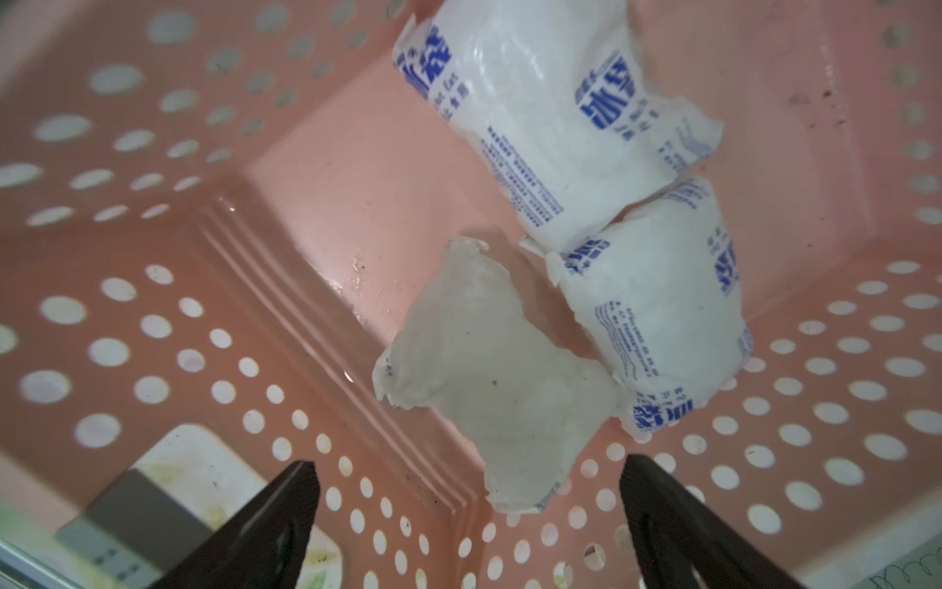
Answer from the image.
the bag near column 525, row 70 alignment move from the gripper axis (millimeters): 17 right; 98 up
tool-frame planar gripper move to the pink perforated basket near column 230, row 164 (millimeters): 90 left; 71 up
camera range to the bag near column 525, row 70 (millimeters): 99
